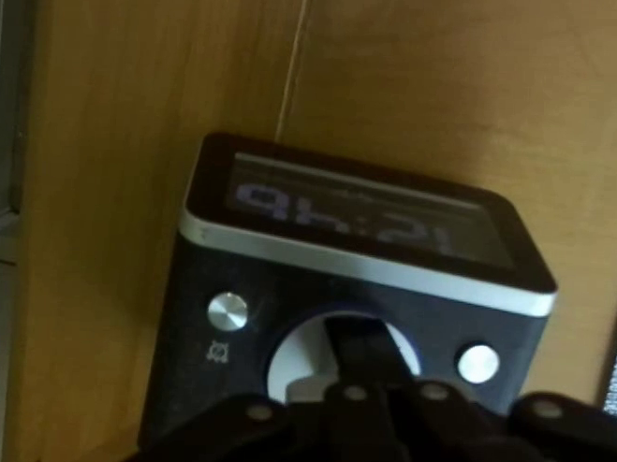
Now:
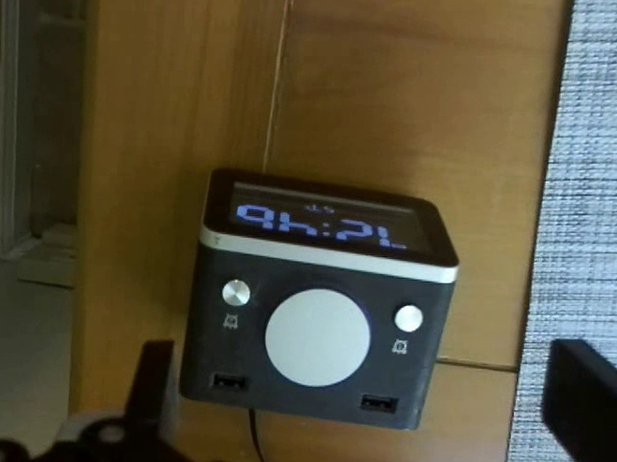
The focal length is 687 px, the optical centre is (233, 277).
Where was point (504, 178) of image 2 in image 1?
[603, 169]
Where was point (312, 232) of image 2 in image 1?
[342, 228]
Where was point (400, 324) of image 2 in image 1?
[465, 371]
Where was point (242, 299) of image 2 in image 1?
[237, 321]
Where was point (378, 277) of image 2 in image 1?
[438, 301]
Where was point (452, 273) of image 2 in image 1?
[547, 303]
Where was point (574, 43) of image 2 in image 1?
out of view
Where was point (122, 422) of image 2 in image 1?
on the gripper
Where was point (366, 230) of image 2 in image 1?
[418, 231]
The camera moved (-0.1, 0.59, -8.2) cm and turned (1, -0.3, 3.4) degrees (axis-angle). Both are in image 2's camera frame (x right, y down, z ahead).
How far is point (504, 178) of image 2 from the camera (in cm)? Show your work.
In image 1: (603, 169)
Lens distortion: small
Corrected for the turn = (603, 169) rotated by (-1, 0.3, -3.4) degrees = (600, 159)
Disparity in x = 600 - 504 = 96 px
Pixels from centre = 600 - 233 = 367 px
Depth = (focal length * move right - pixels from centre * move ahead) / disparity = (687 * (-0.1) - 367 * (-8.2)) / 96 = (-68.7 - (-3009.4)) / 96 = 2940.7 / 96 = 30.6 cm
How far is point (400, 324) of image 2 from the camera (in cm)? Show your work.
In image 1: (465, 371)
Lens distortion: small
Corrected for the turn = (465, 371) rotated by (-1, 0.3, -3.4) degrees = (475, 369)
Disparity in x = 475 - 400 = 75 px
Pixels from centre = 475 - 233 = 242 px
Depth = (focal length * move right - pixels from centre * move ahead) / disparity = (687 * (-0.1) - 242 * (-8.2)) / 75 = (-68.7 - (-1984.4)) / 75 = 1915.7 / 75 = 25.5 cm
